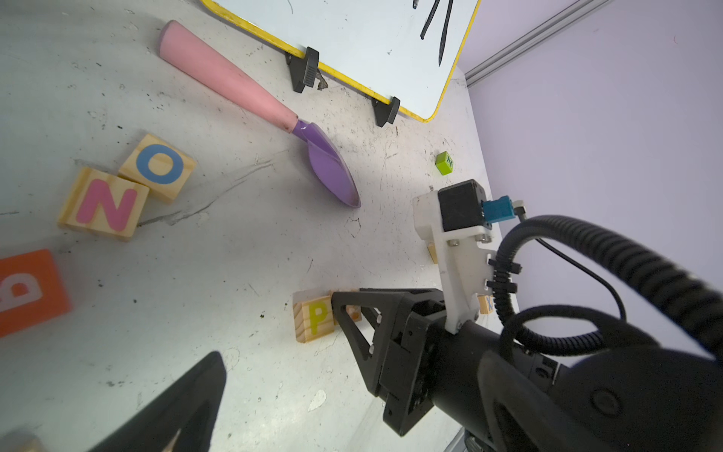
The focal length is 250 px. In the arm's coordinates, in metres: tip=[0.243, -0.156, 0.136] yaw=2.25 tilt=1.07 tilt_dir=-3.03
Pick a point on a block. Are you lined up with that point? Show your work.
Block: at (106, 200)
Going straight down, the gripper lands at: (233, 349)
Gap right in the picture ≈ -0.085 m
Gap up in the picture ≈ 0.073 m
Picture right, in the arm's axes = (cos(yaw), sin(yaw)) = (cos(2.25), sin(2.25)) = (-0.628, 0.778)
Picture up, in the arm's axes = (-sin(yaw), cos(yaw)) = (-0.778, -0.628)
Move = gap right × picture right + gap up × picture up = -0.085 × (-0.628, 0.778) + 0.073 × (-0.778, -0.628) = (-0.003, -0.112) m
New position = tip + move = (0.243, -0.156) + (-0.003, -0.112) = (0.240, -0.268) m
Length of the move = √((-0.003)² + (-0.112)²) = 0.112 m
Lined up (within 0.02 m)? 0.112 ≥ 0.02, so no
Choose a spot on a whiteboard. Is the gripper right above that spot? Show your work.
Whiteboard: at (362, 35)
Going straight down, the gripper lands at: (233, 349)
Gap right in the picture ≈ 0.067 m
Gap up in the picture ≈ 0.294 m
Picture right, in the arm's axes = (cos(yaw), sin(yaw)) = (cos(2.25), sin(2.25)) = (-0.628, 0.778)
Picture up, in the arm's axes = (-sin(yaw), cos(yaw)) = (-0.778, -0.628)
Move = gap right × picture right + gap up × picture up = 0.067 × (-0.628, 0.778) + 0.294 × (-0.778, -0.628) = (-0.271, -0.133) m
New position = tip + move = (0.243, -0.156) + (-0.271, -0.133) = (-0.028, -0.289) m
Length of the move = √((-0.271)² + (-0.133)²) = 0.302 m
Lined up (within 0.02 m)? 0.302 ≥ 0.02, so no
